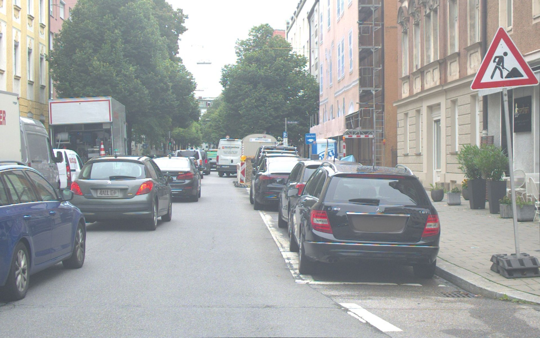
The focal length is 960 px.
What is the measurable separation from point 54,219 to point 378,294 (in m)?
3.86

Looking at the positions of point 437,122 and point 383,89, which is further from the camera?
point 383,89

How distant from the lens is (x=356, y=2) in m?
50.8

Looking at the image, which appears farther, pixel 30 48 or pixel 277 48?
pixel 277 48

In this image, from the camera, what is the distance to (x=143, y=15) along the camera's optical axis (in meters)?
57.9

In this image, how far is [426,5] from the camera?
3789 centimetres

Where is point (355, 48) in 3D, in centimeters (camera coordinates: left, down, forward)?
(-466, -620, 5127)

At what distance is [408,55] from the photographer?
43.3 m

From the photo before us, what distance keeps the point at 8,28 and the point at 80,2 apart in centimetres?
2314

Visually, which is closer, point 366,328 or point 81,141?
point 366,328

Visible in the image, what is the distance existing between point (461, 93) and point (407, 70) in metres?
10.7

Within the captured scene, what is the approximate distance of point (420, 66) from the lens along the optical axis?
133 ft

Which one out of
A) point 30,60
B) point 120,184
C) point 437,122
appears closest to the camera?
point 120,184

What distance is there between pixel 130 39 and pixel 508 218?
38378mm

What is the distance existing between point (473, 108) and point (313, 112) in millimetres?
43166

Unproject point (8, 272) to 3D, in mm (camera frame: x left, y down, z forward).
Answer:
(2550, 1039, 9473)

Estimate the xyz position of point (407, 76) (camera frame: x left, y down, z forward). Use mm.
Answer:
(-6303, -3979, 43492)

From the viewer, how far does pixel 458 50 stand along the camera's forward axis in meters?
33.5

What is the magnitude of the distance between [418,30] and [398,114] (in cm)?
702

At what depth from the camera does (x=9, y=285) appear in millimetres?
9566

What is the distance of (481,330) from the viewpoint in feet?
28.8

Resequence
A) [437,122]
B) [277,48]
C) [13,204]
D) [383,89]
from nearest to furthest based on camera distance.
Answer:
[13,204] → [437,122] → [383,89] → [277,48]

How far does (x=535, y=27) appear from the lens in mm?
25011
